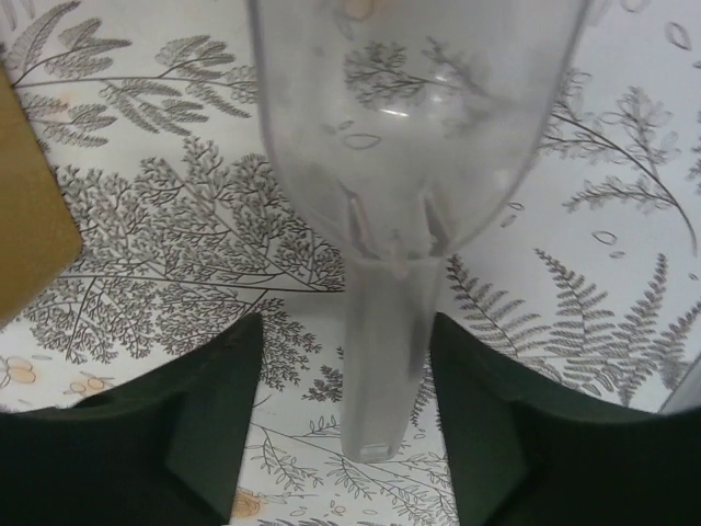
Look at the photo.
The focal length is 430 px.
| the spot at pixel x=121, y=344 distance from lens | 16.9 cm |
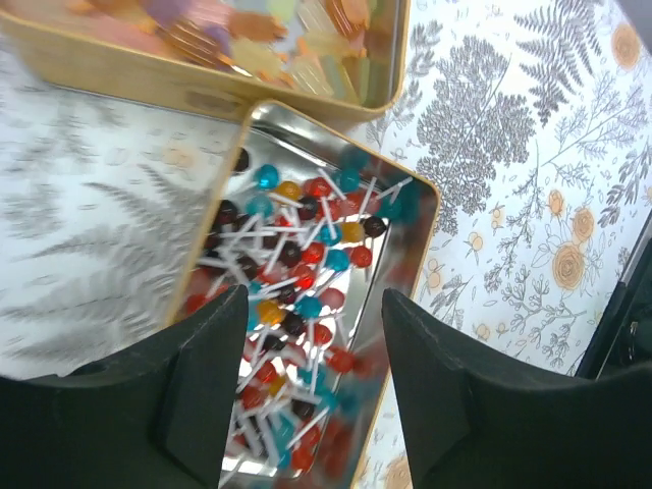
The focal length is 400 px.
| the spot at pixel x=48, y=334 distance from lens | 19.4 cm |
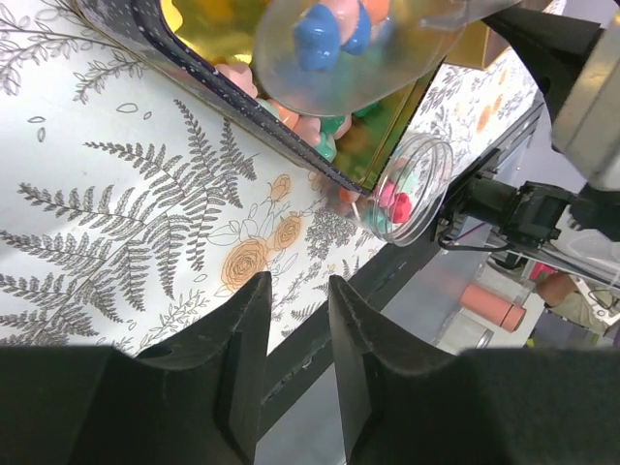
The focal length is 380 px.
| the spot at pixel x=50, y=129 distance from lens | 14.0 cm |
